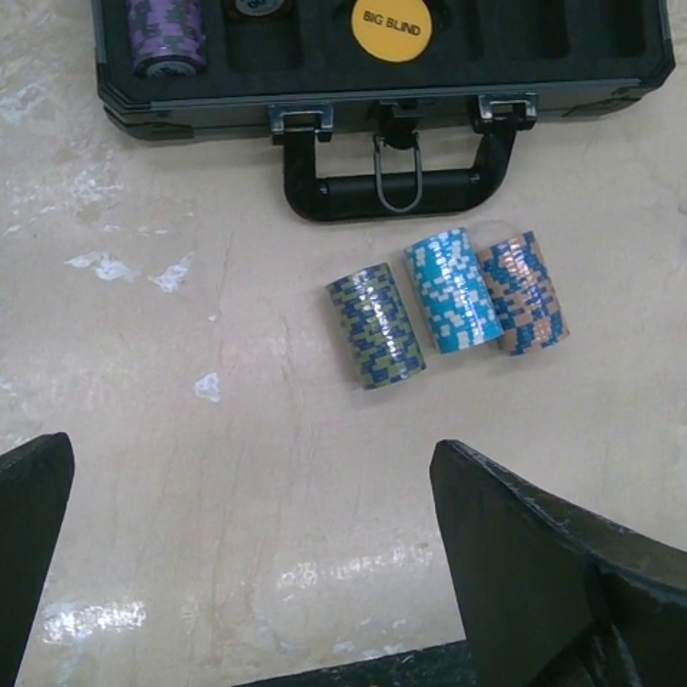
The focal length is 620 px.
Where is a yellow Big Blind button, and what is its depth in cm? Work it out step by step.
Position in the image: (385, 35)
Edge pixels: (354, 31), (431, 31)
Size in pixels = 431 - 354 = 77 px
True size: about 4.6 cm
Distance = focal length * true size / size in pixels = 620 * 4.6 / 77 = 37.0 cm
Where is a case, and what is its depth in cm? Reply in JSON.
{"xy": [528, 60], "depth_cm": 37.2}
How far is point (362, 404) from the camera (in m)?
0.385
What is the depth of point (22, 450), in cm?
12.7
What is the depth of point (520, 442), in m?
0.397
